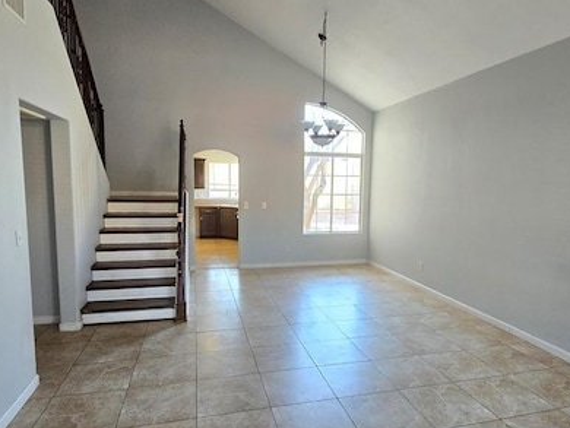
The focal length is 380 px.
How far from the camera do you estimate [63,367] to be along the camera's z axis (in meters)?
3.24

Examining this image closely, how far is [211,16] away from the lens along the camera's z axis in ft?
21.7

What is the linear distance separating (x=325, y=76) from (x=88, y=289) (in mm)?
5001

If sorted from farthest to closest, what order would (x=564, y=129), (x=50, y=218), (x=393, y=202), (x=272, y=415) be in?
(x=393, y=202)
(x=50, y=218)
(x=564, y=129)
(x=272, y=415)

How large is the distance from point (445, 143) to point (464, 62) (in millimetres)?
1063

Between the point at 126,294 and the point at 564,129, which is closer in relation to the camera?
the point at 564,129

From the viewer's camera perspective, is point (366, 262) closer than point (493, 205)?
No

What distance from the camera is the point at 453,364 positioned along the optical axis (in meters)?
3.29

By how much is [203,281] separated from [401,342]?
11.0ft

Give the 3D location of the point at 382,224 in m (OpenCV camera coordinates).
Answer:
(1.75, 0.19, 6.83)

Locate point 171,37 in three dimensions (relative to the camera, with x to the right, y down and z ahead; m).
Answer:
(-1.88, -2.94, 6.52)

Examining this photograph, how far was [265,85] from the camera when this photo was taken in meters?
6.79

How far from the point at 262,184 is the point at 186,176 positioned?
1.32 meters

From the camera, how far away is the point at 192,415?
8.47ft

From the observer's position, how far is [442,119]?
5070 mm

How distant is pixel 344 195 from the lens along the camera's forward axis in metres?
7.33

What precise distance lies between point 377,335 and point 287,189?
3.63m

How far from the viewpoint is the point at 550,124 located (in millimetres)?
3488

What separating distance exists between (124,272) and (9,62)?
2.64 m

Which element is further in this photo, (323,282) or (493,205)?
(323,282)

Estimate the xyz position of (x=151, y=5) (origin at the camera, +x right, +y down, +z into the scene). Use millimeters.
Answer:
(-2193, -3435, 6458)

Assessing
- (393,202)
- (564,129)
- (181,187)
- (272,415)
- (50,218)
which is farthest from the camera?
(393,202)

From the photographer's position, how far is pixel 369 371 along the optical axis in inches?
125
